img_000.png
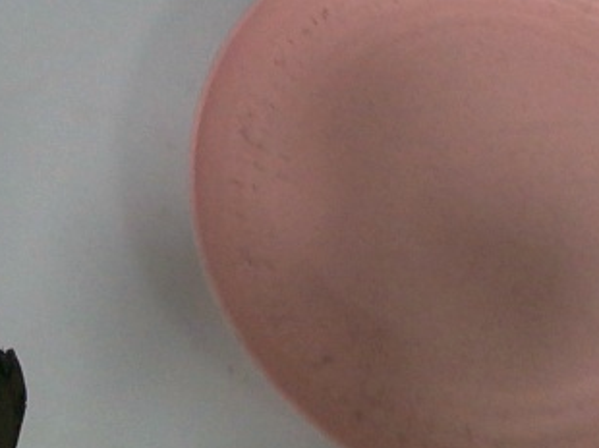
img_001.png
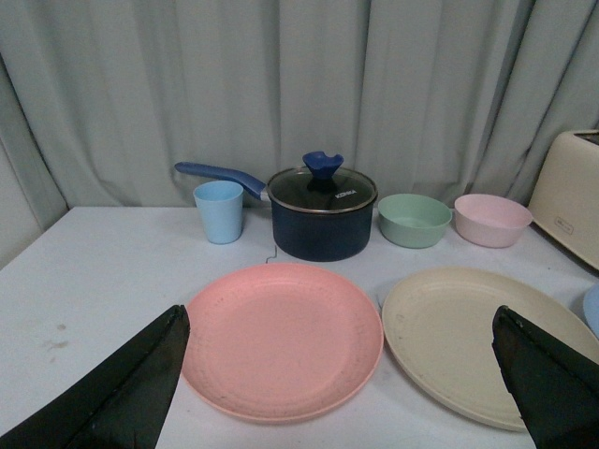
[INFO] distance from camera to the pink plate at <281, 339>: 16.8 in
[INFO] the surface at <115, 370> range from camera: 2.9 in
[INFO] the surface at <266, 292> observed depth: 19.5 in
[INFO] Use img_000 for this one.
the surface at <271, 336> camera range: 10.0 in
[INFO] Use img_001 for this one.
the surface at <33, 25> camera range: 20.0 in
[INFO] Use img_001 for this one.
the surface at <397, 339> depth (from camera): 16.2 in
